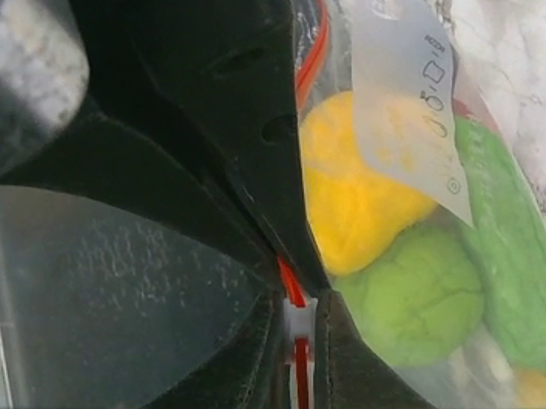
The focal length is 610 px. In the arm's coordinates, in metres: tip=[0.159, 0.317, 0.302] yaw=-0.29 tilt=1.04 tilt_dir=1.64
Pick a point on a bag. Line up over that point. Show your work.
Bag: at (428, 226)
Going straight down, the gripper lands at: (491, 283)
Offset right in the picture: about -0.024 m
Offset up in the picture: about 0.027 m
Picture right, in the arm's axes = (cos(yaw), sin(yaw)) = (cos(-0.29), sin(-0.29)) = (0.958, -0.286)
Picture up, in the arm's axes = (-sin(yaw), cos(yaw)) = (0.286, 0.958)
Move = offset right * picture right + offset up * picture up = -0.024 * (0.958, -0.286) + 0.027 * (0.286, 0.958) = (-0.015, 0.033) m
New position = tip + move = (0.159, 0.317) + (-0.015, 0.033) = (0.144, 0.350) m
Length of the move = sqrt((-0.015)^2 + 0.033^2) = 0.036 m
Lined up already (within 0.02 m)? 0.036 >= 0.02, so no
